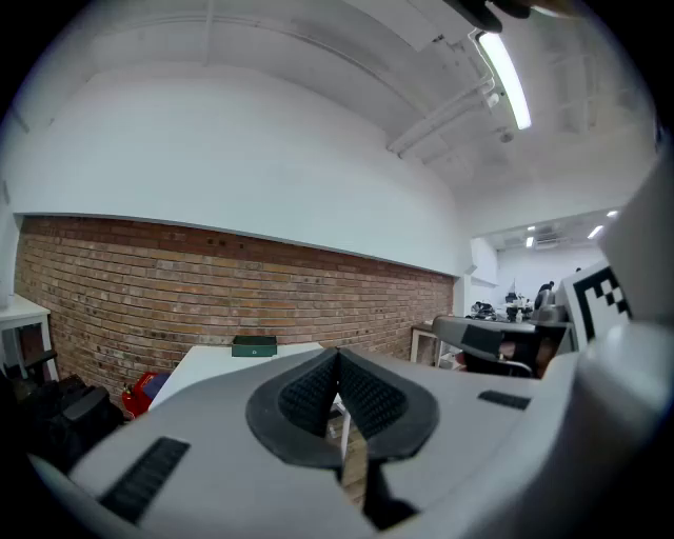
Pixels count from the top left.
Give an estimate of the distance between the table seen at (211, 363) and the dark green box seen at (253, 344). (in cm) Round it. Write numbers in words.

Twenty-four centimetres

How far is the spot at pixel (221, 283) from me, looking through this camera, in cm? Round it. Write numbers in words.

Eighty-four centimetres

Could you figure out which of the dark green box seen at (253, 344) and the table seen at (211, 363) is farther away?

The dark green box

